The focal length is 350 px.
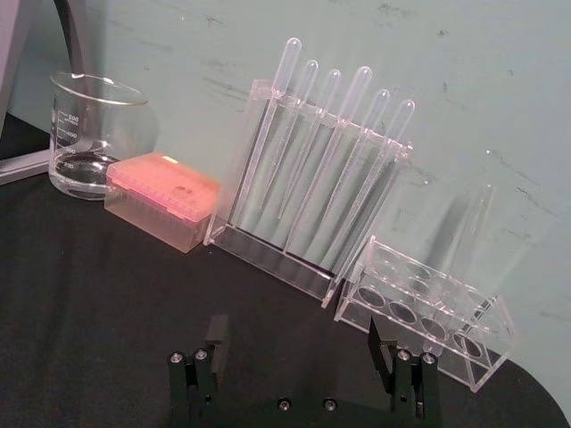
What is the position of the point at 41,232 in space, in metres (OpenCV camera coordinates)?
(-0.224, 0.017, 0.323)

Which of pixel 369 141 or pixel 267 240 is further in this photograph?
pixel 267 240

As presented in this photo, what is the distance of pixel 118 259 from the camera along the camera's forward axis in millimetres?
328

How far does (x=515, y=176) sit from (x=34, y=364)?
42.7cm

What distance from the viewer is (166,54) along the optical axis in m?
0.406

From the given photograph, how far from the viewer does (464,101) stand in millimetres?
333

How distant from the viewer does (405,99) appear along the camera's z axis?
348 millimetres

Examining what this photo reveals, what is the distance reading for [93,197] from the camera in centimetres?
39.0

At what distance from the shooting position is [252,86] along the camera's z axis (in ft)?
1.279

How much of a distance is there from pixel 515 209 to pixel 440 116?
0.123 metres

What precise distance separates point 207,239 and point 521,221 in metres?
0.331

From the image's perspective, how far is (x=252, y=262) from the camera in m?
0.400

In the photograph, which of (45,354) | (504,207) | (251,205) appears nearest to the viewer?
(45,354)

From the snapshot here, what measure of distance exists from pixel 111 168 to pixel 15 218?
0.317 feet

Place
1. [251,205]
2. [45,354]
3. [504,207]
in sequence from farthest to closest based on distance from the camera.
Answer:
[251,205] > [504,207] > [45,354]

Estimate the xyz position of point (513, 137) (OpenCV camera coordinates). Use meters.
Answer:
(0.219, -0.073, 0.332)

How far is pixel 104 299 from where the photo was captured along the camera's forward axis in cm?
28.5

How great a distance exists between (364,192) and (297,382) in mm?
203

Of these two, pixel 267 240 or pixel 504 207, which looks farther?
pixel 267 240

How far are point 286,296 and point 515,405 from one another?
0.832 feet

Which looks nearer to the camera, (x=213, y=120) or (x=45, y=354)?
(x=45, y=354)

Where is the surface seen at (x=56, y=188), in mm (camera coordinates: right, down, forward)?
(-251, -28, 385)

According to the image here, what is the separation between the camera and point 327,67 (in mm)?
359
